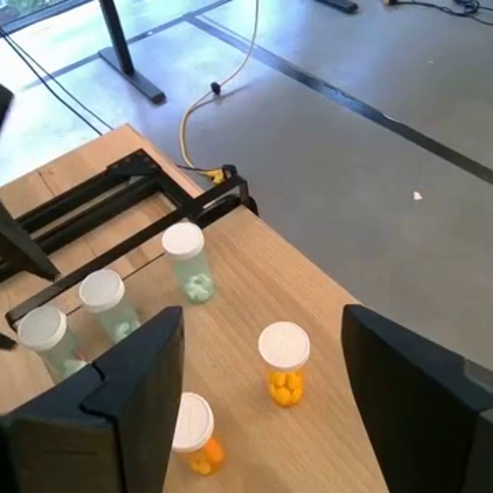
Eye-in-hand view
Before the grasp: does the white cap at x=284, y=343 fit within a 2 inches grip aperture? Answer yes or no.
Yes
Between the black shelf leg at x=117, y=55 and the white cap at x=284, y=343, what's closest to the camera?
The white cap
